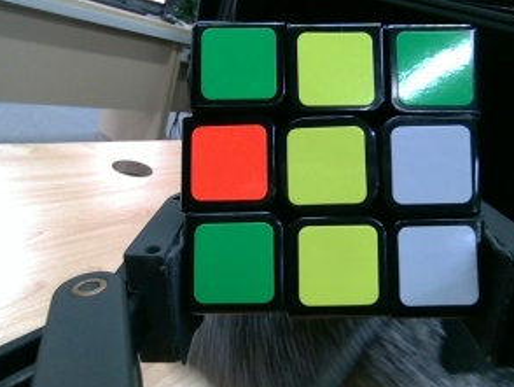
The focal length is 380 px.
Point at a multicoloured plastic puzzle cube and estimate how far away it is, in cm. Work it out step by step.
Location: (331, 195)
Opposite edges: (184, 167), (476, 170)
Apparent size = sqrt((476 - 184)^2 + (170 - 167)^2) = 292 px
Real size ≈ 6.3 cm
Depth = focal length * real size / apparent size = 380 * 6.3 / 292 = 8.2 cm
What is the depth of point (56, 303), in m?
0.067
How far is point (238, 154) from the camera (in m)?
0.083
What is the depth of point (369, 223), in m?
0.081
